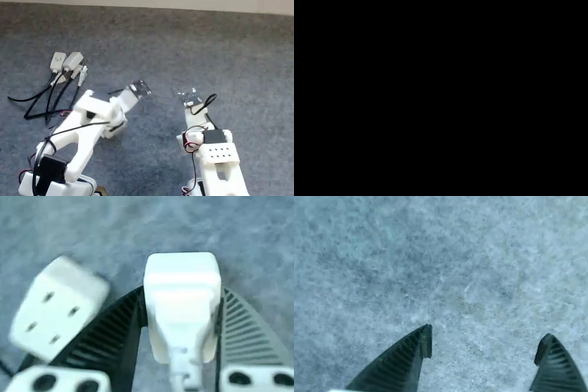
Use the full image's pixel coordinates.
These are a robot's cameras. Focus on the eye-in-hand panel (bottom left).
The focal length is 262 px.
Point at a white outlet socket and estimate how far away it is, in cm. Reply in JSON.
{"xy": [56, 307], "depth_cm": 12.4}
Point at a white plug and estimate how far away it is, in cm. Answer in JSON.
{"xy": [182, 299], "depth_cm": 10.7}
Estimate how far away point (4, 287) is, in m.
0.144
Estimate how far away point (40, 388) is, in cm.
7.4
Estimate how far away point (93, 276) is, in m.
0.134
